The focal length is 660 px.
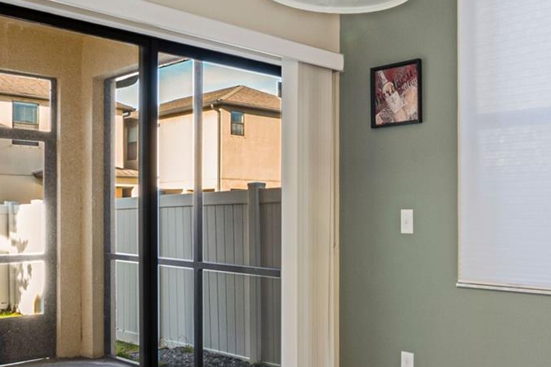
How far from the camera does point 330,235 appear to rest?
3.42 m

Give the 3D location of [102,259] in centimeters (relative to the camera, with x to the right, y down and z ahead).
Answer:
(-68, 31, 282)

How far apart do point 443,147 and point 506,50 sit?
525 mm

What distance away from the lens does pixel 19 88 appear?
2.65m

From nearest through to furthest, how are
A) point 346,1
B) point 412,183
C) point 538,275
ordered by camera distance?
point 346,1, point 538,275, point 412,183

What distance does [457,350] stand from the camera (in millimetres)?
2954

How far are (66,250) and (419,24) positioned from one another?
1.88 meters

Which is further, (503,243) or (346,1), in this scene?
(503,243)

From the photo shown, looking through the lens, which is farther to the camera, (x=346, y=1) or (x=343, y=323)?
(x=343, y=323)

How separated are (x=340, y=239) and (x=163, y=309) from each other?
3.32 ft

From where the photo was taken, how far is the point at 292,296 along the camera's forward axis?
3290mm

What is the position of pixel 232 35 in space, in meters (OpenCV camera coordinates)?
(-0.17, -0.66, 3.07)

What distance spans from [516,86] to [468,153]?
0.37 metres

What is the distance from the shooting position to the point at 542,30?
106 inches

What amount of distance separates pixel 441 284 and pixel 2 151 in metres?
1.91

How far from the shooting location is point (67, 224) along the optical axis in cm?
273

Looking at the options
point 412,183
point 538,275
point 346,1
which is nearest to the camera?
point 346,1

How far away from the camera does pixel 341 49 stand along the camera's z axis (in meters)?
3.57

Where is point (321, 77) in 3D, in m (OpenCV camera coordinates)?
(0.25, -0.55, 3.44)

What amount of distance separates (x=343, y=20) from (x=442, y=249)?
4.43 feet

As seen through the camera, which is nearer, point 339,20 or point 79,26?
point 79,26

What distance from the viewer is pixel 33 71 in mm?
2678

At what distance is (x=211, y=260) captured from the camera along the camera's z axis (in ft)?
10.5
